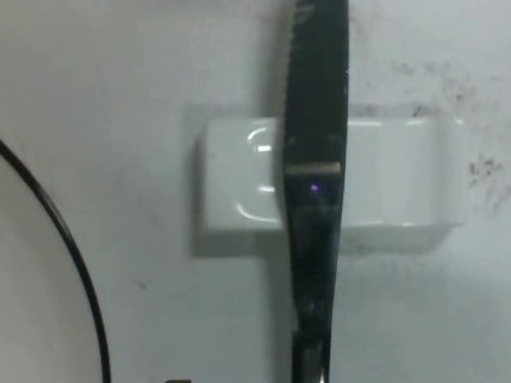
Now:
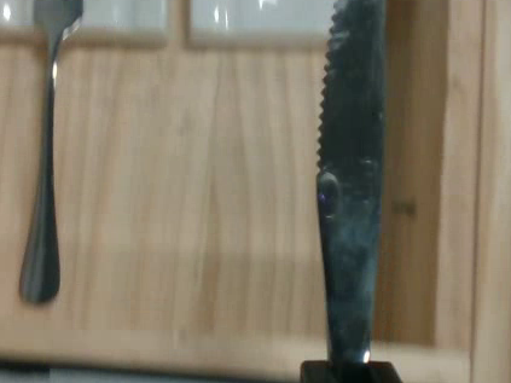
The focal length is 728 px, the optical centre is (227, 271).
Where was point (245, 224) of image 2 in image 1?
out of view
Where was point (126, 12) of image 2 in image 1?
out of view
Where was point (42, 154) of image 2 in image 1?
out of view
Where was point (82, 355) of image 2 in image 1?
out of view
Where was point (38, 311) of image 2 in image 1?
out of view
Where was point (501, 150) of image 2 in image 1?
out of view
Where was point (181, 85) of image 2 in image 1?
out of view
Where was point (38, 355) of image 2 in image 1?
out of view
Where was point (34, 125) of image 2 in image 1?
out of view
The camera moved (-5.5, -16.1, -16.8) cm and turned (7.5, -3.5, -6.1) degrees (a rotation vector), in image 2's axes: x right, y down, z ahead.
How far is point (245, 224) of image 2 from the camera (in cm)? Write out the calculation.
Same point in image 1: out of view, so can't triangulate
Depth by eye ~ 40.1 cm
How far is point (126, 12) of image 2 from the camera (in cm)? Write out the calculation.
Same point in image 1: out of view, so can't triangulate
Depth by eye ~ 40.4 cm
